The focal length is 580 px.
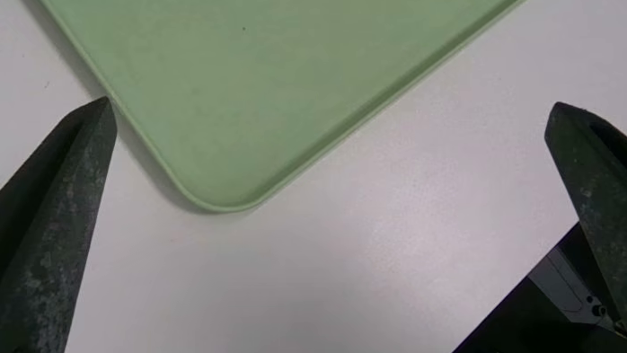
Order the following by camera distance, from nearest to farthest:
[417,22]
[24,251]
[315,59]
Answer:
[24,251]
[315,59]
[417,22]

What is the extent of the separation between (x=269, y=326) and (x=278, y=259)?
0.120 ft

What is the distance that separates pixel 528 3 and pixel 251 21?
20.6cm

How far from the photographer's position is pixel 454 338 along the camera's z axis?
1.175 feet

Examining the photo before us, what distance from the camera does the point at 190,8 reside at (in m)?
0.327

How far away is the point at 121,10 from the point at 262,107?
96mm

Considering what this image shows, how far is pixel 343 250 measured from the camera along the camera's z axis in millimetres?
342

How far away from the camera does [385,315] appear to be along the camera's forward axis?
34.5 cm

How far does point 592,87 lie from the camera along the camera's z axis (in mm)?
419

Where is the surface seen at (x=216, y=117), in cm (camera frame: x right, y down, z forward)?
(-5.5, -3.4, 32.4)

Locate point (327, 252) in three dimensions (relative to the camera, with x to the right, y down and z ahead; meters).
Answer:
(0.007, 0.043, 0.338)

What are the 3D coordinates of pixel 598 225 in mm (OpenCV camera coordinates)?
(50, 8, 105)

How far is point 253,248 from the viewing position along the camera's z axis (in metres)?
0.324

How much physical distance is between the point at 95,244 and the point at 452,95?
23.6 centimetres

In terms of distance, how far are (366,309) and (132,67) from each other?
0.191 m

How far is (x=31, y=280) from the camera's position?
0.078m

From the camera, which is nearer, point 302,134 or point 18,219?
point 18,219

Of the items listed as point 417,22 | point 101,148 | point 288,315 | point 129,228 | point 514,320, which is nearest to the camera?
point 101,148

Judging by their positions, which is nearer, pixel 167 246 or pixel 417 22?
pixel 167 246

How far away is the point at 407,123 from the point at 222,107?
118 mm

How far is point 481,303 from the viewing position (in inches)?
14.44

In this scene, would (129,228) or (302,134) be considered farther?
(302,134)

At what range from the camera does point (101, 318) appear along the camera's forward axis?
0.293 metres
